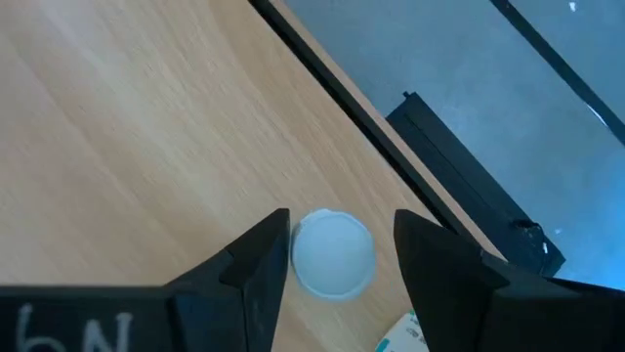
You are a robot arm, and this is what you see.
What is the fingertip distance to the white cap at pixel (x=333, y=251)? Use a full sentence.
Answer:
The gap from the gripper tips to the white cap at pixel (x=333, y=251) is around 1.5 centimeters.
